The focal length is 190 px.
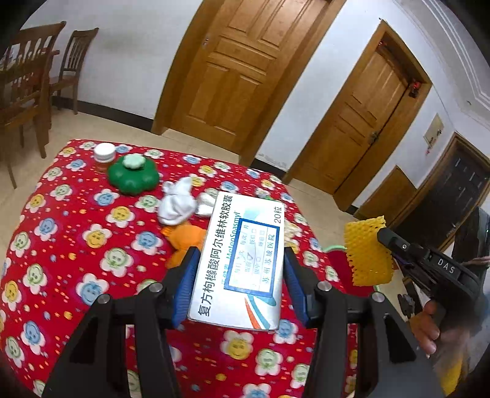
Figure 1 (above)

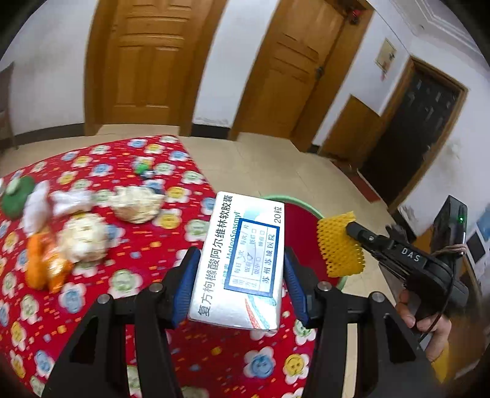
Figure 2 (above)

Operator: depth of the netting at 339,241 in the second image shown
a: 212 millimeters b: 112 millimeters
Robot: a
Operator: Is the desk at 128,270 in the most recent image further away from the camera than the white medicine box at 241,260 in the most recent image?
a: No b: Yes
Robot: b
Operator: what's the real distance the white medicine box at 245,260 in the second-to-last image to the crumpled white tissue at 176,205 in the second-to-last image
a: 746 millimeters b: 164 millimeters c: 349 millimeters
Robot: b
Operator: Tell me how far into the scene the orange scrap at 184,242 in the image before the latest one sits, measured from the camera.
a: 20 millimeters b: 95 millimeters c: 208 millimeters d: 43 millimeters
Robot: c
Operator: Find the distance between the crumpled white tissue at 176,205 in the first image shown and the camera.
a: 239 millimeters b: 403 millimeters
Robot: a
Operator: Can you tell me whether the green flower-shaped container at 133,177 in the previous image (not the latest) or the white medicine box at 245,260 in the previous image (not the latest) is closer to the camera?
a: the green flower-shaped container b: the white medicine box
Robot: b
